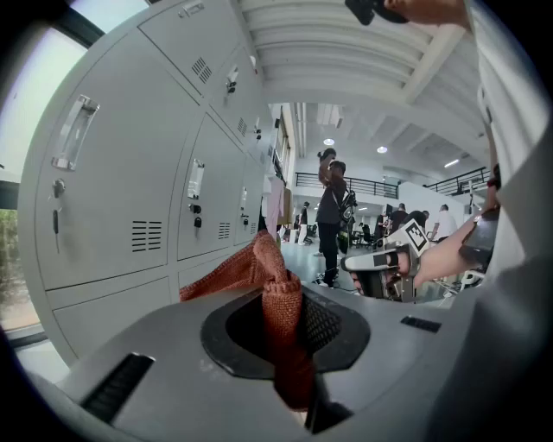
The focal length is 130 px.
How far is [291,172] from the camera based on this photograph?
491.6cm

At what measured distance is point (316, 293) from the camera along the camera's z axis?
0.285 ft

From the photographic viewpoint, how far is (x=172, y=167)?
23.7 cm

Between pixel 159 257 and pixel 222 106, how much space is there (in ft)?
1.608

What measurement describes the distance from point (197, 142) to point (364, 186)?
18.499 feet

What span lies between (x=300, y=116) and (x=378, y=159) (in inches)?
141.59

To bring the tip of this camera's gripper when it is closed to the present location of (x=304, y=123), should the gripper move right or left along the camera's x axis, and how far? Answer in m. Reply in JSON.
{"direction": "right", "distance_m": 0.956}

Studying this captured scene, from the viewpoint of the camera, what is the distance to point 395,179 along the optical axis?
4.132m

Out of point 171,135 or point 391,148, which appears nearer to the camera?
point 171,135

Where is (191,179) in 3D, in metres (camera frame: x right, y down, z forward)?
(-0.227, -0.108, 0.298)

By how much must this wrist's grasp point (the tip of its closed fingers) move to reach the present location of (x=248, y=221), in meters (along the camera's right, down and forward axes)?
(-0.162, -0.046, 0.560)

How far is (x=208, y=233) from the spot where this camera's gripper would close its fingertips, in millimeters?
364

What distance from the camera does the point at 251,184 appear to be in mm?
665

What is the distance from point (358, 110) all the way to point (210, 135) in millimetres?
5097

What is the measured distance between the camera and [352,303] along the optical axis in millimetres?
65

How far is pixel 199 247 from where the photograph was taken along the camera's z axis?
35.3cm

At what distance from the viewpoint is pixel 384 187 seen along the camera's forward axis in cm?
426.5

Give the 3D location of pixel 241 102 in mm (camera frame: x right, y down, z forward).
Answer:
(-156, -504, 434)

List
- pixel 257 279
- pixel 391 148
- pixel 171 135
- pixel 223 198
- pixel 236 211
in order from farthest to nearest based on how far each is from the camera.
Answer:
1. pixel 391 148
2. pixel 236 211
3. pixel 223 198
4. pixel 171 135
5. pixel 257 279

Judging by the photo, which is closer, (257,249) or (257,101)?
(257,249)

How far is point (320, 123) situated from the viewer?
4.089 meters

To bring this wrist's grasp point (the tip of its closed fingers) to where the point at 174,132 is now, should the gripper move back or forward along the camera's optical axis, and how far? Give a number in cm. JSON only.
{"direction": "forward", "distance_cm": 10.6}

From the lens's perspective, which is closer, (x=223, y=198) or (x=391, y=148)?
(x=223, y=198)

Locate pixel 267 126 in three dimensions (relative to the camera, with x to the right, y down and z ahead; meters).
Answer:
(-0.071, -0.630, 0.765)

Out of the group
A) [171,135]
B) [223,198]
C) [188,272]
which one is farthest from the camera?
[223,198]

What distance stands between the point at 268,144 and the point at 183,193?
730 millimetres

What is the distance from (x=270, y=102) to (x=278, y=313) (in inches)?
86.86
